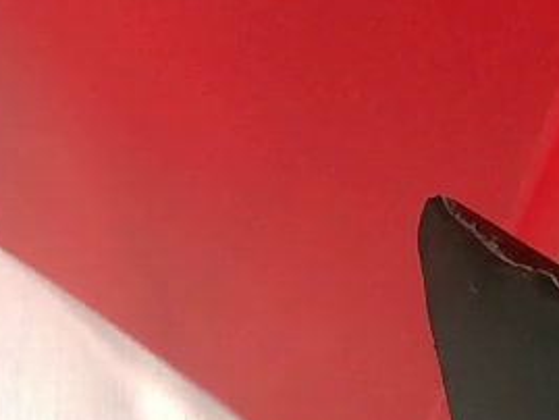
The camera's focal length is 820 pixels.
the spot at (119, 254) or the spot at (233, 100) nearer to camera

The spot at (233, 100).

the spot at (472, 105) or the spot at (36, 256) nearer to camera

The spot at (472, 105).

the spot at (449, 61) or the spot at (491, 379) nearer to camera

The spot at (491, 379).

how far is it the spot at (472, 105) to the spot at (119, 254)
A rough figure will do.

0.20 m.

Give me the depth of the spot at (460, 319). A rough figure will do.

0.13 m.

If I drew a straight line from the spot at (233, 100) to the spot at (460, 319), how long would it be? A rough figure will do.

0.11 m.

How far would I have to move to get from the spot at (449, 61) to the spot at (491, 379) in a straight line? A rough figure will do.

0.07 m.

